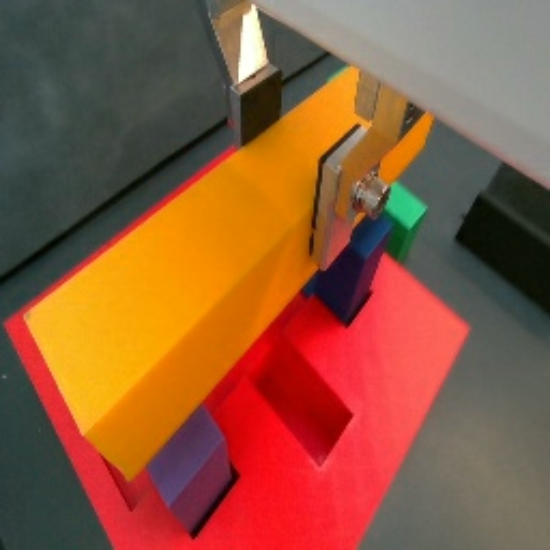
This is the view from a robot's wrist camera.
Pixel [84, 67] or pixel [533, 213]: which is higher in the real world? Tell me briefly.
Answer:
Pixel [84, 67] is higher.
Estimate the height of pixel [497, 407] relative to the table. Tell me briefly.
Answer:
It's 0.0 inches up.
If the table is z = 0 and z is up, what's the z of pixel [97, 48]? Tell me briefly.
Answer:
It's 3.4 inches up.
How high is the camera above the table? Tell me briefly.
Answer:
It's 10.1 inches up.
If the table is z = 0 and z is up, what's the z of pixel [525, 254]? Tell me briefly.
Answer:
Its height is 1.2 inches.
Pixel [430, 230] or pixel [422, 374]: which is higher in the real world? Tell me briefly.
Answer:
Pixel [422, 374] is higher.
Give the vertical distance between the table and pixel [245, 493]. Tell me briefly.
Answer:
It's 2.1 inches up.
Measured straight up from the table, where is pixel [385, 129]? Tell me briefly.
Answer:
It's 7.7 inches up.
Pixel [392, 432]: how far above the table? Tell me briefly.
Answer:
It's 2.1 inches up.
